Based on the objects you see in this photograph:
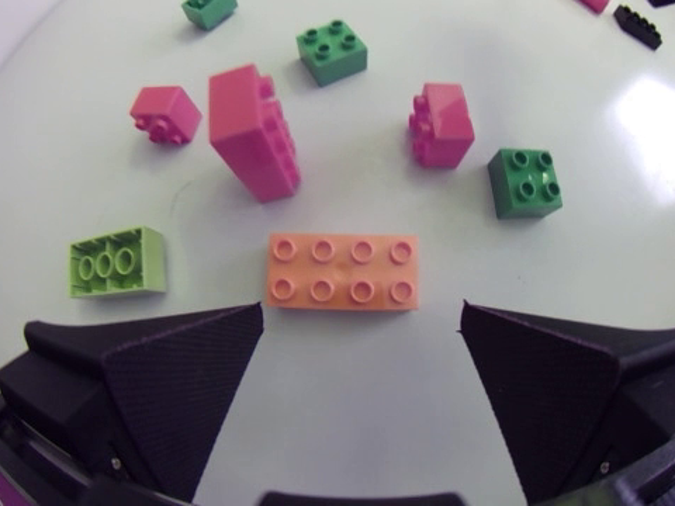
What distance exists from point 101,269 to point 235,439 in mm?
112

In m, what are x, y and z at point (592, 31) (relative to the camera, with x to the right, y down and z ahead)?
(0.236, -0.202, 0.169)

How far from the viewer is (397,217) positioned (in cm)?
15.2

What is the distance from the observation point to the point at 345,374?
141mm

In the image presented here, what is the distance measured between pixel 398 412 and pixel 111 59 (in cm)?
34.0

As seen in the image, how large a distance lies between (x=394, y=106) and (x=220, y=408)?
164mm

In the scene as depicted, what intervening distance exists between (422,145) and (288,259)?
0.080 meters

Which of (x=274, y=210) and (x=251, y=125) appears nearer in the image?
(x=251, y=125)

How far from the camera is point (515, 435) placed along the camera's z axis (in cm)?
6.8

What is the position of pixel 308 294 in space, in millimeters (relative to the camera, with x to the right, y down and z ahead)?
(-12, 17, 127)

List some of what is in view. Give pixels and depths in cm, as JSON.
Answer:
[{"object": "tall red brick", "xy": [252, 130], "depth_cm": 9.5}, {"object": "orange two-by-four brick", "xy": [343, 270], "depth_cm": 12.8}]

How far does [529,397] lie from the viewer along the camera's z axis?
2.52 inches

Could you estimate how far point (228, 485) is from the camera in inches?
5.24

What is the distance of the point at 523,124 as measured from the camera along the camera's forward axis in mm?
156

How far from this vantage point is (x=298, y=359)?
14.4 cm

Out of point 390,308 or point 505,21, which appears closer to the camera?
point 390,308

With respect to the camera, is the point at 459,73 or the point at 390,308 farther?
the point at 459,73

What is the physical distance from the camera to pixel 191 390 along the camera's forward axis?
0.068m
